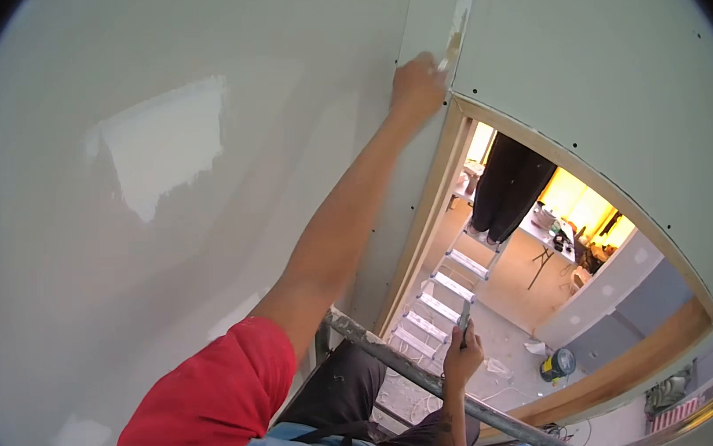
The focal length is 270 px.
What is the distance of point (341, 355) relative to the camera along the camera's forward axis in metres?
0.63

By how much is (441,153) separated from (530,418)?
887mm

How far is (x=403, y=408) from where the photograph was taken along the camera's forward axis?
1.53 metres

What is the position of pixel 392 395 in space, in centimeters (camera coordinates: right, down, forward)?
(25.2, 117.8, 158.2)

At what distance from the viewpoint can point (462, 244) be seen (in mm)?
2263

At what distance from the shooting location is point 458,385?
1.347 ft

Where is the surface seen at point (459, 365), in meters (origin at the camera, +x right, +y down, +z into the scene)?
(0.195, 0.264, 0.431)

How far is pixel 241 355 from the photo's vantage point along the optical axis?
183 mm

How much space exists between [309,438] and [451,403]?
27.7cm

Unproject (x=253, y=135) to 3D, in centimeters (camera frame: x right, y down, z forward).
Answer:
(-11.5, -10.0, 27.8)

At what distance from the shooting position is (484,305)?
2.17 meters

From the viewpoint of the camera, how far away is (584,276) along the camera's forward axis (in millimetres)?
1766

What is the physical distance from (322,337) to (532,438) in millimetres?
584

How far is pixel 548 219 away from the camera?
2.01 meters

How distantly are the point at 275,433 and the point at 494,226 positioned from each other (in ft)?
4.34

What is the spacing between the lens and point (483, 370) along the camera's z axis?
167.3 centimetres
